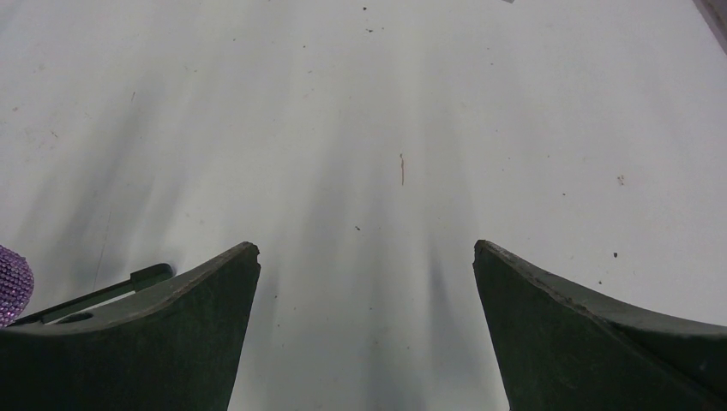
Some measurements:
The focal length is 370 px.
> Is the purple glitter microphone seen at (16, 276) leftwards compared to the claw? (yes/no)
yes
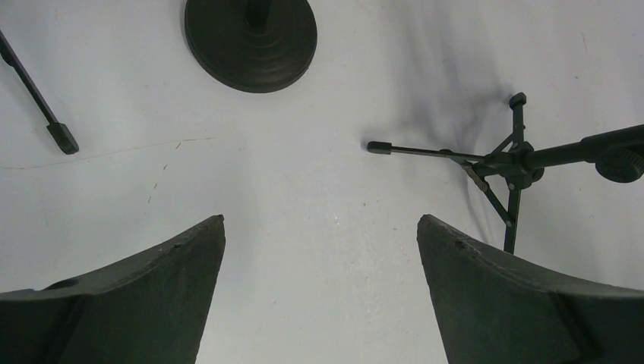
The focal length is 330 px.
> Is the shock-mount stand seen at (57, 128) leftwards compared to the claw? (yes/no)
yes
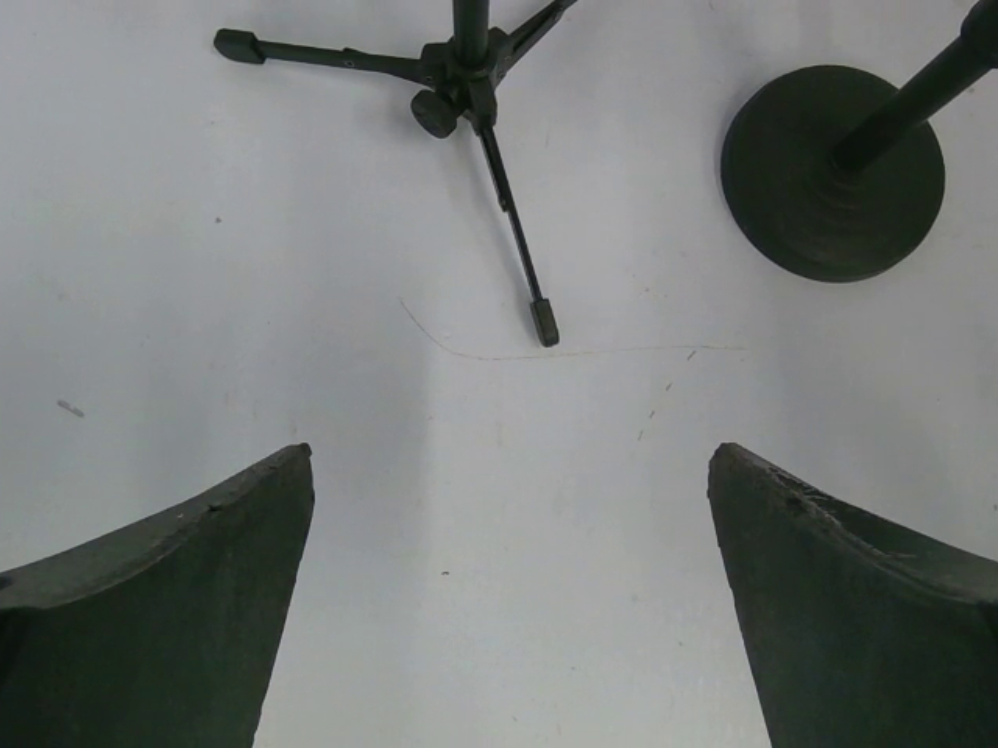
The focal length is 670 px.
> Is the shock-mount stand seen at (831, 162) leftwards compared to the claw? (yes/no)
no
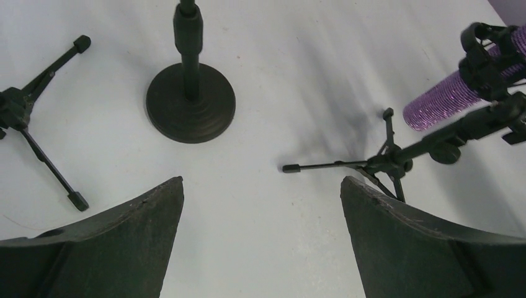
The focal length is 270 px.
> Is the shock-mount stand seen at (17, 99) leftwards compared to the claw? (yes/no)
yes
